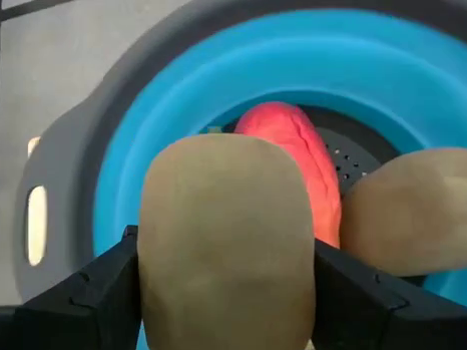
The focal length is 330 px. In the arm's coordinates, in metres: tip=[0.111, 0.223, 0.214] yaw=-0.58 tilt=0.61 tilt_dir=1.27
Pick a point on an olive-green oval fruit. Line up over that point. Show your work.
Olive-green oval fruit: at (225, 246)
Spot straight below the gripper: (215, 240)
Offset right in the image ≈ 0.005 m
Offset up in the image ≈ -0.004 m
Image right, in the arm's axes = (cos(yaw), sin(yaw)) = (cos(-0.58), sin(-0.58)) = (0.836, -0.548)
Image up, in the arm's axes = (-sin(yaw), cos(yaw)) = (0.548, 0.836)
Move = offset right × image right + offset up × image up = 0.005 × (0.836, -0.548) + (-0.004) × (0.548, 0.836) = (0.002, -0.006) m
Goal = tip + move = (0.111, 0.223) + (0.002, -0.006) = (0.113, 0.217) m
Distance to move = √(0.002² + (-0.006)²) = 0.006 m
Lined up before the move (within 0.02 m)? 0.006 < 0.02, so yes
